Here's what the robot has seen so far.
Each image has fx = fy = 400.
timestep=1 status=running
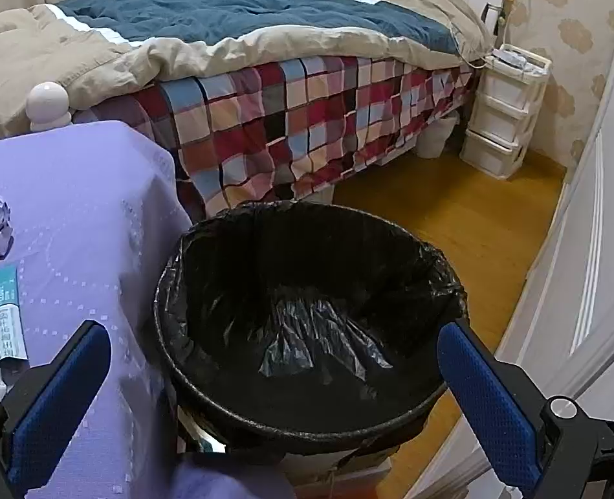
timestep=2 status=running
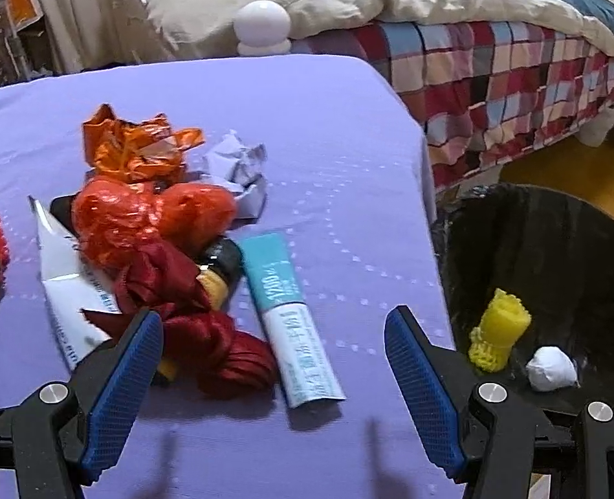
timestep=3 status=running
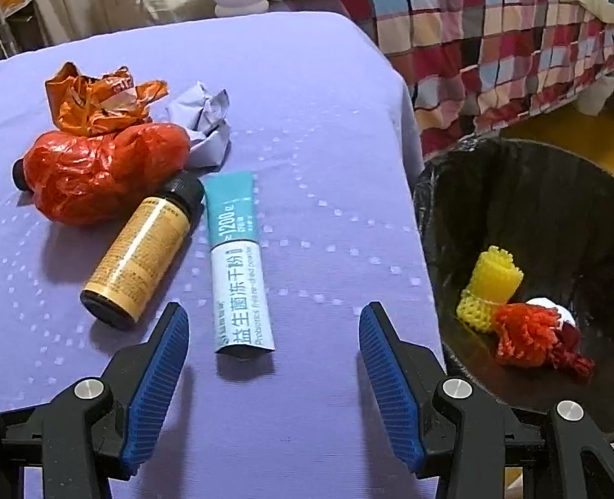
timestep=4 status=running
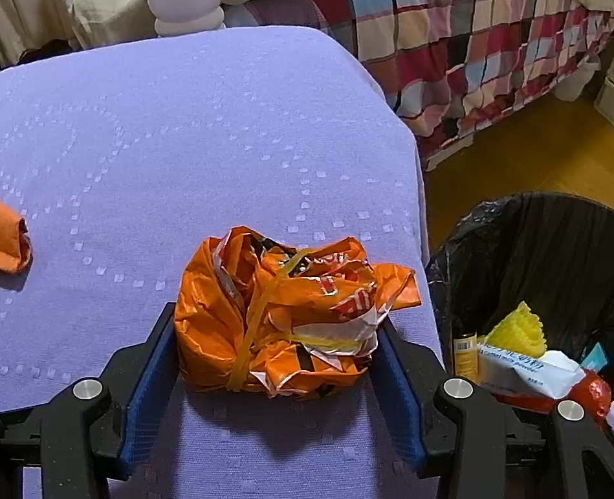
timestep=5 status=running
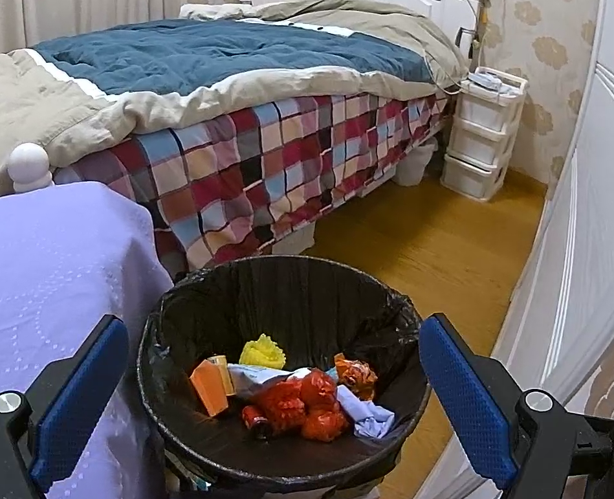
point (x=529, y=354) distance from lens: 0.482m
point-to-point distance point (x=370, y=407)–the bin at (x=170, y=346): 0.206m
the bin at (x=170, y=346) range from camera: 0.369m
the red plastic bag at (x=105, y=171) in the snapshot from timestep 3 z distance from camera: 0.146m
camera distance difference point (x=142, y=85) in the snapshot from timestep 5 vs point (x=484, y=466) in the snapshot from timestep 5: 0.509m
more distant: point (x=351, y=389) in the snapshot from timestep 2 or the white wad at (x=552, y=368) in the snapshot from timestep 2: the white wad at (x=552, y=368) in the snapshot from timestep 2
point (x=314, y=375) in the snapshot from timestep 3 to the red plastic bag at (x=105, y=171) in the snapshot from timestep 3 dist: 0.113m
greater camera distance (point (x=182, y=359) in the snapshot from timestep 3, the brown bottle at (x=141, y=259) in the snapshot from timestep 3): the brown bottle at (x=141, y=259) in the snapshot from timestep 3
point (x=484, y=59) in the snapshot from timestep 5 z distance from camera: 1.728m
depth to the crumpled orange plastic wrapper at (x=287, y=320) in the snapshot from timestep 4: 0.091m
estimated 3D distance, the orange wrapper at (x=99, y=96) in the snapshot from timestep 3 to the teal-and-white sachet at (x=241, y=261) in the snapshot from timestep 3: 0.127m
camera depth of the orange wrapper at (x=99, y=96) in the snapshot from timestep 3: 0.182m
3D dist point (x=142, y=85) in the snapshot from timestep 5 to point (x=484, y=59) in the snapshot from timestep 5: 1.790m
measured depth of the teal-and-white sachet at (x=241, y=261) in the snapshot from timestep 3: 0.144m
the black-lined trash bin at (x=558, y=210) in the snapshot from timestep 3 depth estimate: 0.337m
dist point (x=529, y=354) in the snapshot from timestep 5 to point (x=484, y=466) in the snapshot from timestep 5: 0.502m
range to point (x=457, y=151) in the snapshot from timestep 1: 1.824m
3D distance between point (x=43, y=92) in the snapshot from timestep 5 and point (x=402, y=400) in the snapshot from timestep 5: 0.856m
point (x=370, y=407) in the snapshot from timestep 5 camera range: 0.374m
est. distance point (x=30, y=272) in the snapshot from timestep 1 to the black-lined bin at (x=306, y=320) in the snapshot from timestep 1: 0.307m
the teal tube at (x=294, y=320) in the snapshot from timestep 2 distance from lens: 0.159m
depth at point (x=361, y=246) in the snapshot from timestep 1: 0.442m
